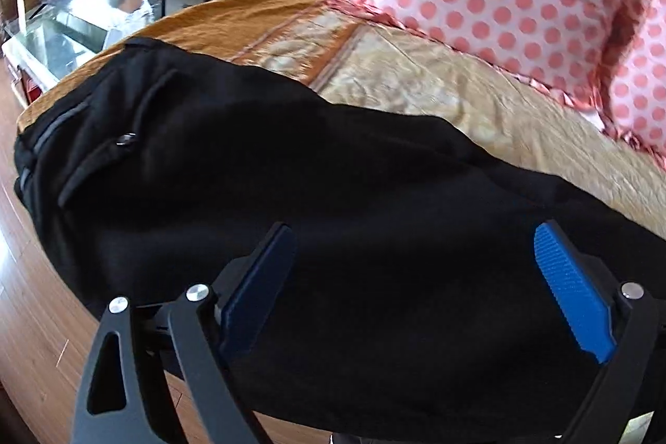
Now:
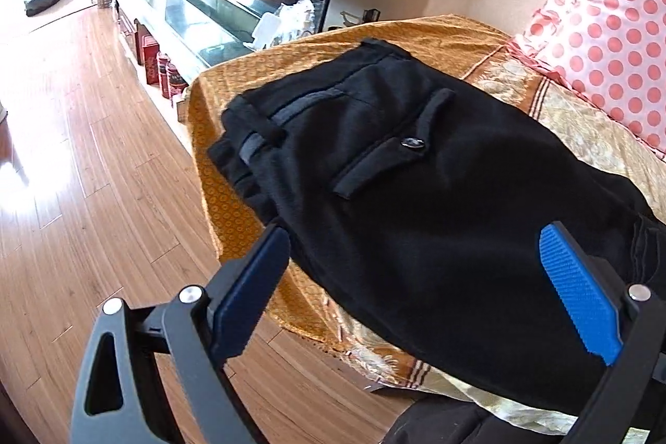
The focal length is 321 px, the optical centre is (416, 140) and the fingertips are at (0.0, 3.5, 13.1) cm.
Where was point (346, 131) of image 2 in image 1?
[77, 144]
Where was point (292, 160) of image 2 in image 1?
[37, 184]
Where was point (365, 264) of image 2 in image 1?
[80, 270]
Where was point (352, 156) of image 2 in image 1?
[74, 167]
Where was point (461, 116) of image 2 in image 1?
[183, 96]
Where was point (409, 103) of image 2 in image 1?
[137, 97]
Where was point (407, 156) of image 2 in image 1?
[114, 155]
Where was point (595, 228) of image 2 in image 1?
[375, 187]
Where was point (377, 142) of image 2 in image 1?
[96, 147]
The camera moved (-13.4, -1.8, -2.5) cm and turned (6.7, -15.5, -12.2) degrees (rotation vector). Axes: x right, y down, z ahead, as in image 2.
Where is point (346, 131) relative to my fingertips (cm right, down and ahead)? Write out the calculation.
Match in image 1: (77, 144)
Lens distortion: too large to triangulate
Estimated depth ≈ 19.6 cm
Right of the camera = (x − centre x) × depth / focal length = (346 − 416) × 19.6 / 321 = -4.3 cm
Down from the camera = (y − centre y) × depth / focal length = (131 − 140) × 19.6 / 321 = -0.5 cm
Offset = (right, down, depth) − fingertips = (-4.3, -0.5, 19.6) − (0.0, 3.5, 13.1) = (-4.3, -4.0, 6.5) cm
Would closing now pinch that exact spot? no
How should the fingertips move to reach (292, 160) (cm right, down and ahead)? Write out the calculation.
Match in image 1: (37, 184)
Lens distortion: too large to triangulate
Estimated depth ≈ 16.6 cm
Right of the camera ≈ -6.8 cm
Down from the camera ≈ 1.1 cm
Offset = (right, down, depth) − fingertips = (-6.8, 1.1, 16.6) − (0.0, 3.5, 13.1) = (-6.8, -2.4, 3.5) cm
Would closing now pinch that exact spot? no
